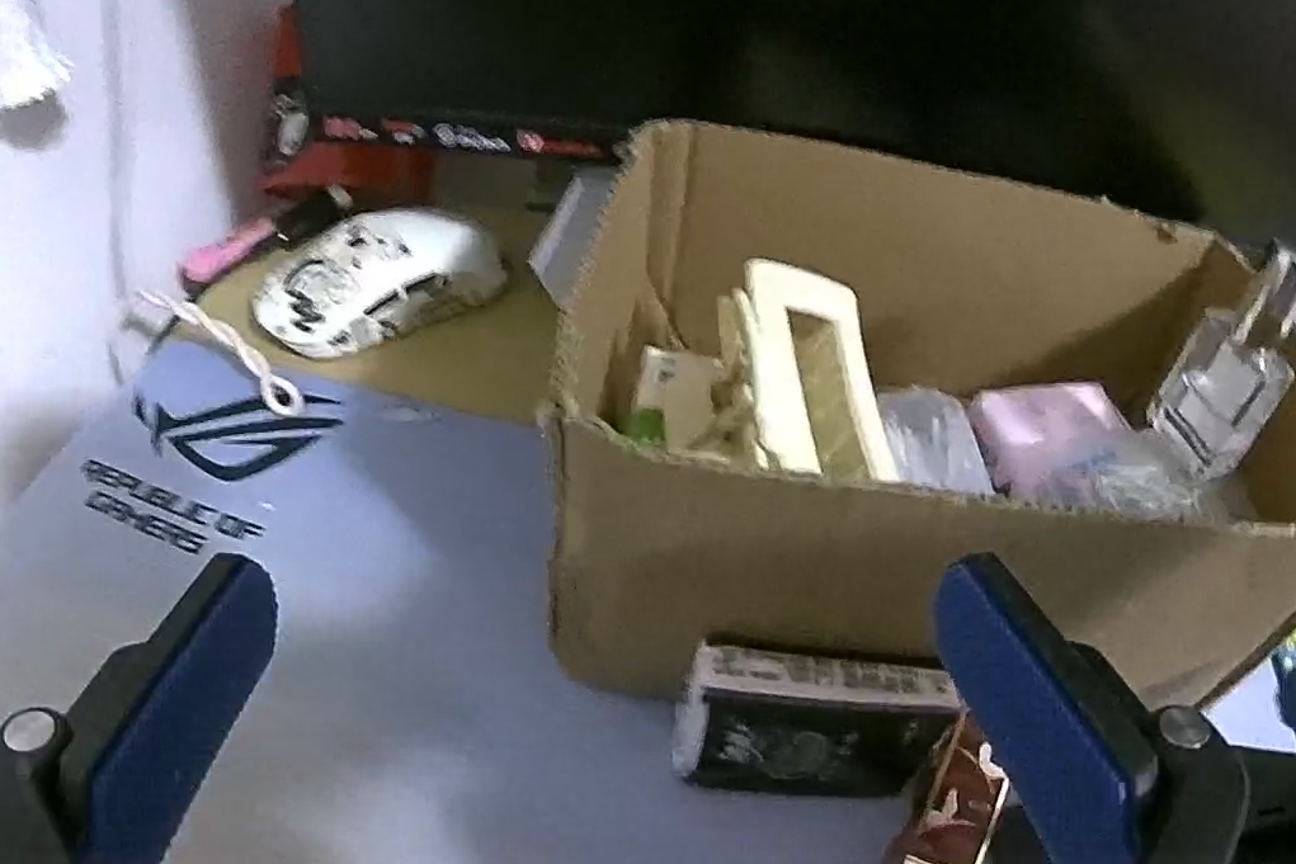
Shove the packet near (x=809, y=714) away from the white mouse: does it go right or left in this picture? right
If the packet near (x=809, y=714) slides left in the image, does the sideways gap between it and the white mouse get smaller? yes
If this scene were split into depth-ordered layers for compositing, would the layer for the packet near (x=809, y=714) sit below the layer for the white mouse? no
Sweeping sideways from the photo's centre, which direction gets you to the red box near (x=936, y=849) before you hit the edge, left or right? right
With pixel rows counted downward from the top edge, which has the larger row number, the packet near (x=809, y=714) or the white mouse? the packet
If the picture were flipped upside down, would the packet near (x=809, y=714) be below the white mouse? no
